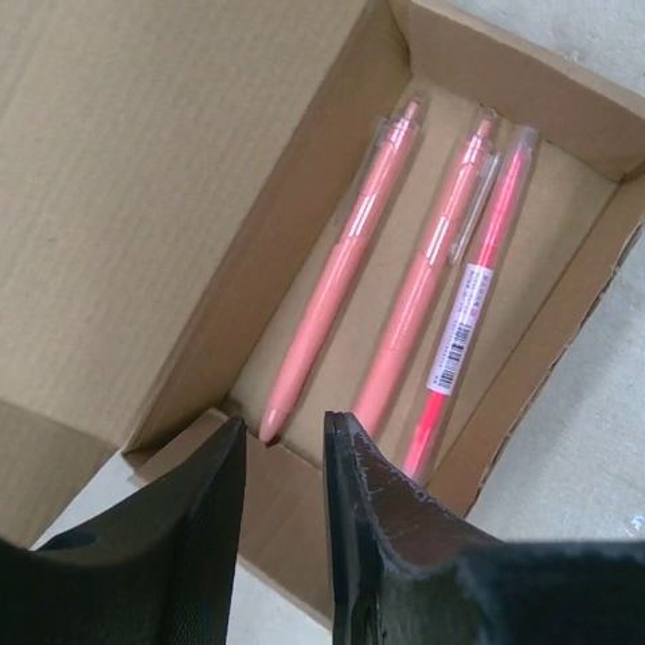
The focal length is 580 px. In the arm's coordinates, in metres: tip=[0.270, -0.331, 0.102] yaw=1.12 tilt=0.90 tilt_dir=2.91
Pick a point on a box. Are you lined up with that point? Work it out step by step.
Box: pixel (51, 171)
Where the gripper would land if lowered straight down: (356, 395)
Offset right in the image ≈ -0.074 m
Offset up in the image ≈ 0.070 m
Image right, in the arm's axes = (cos(yaw), sin(yaw)) = (cos(1.12), sin(1.12)) = (0.436, 0.900)
Image up, in the arm's axes = (-sin(yaw), cos(yaw)) = (-0.900, 0.436)
Move = offset right × image right + offset up × image up = -0.074 × (0.436, 0.900) + 0.070 × (-0.900, 0.436) = (-0.095, -0.036) m
Target = tip + move = (0.270, -0.331) + (-0.095, -0.036) = (0.175, -0.367) m
Length of the move = √((-0.095)² + (-0.036)²) = 0.102 m
Lined up (within 0.02 m)? 0.102 ≥ 0.02, so no
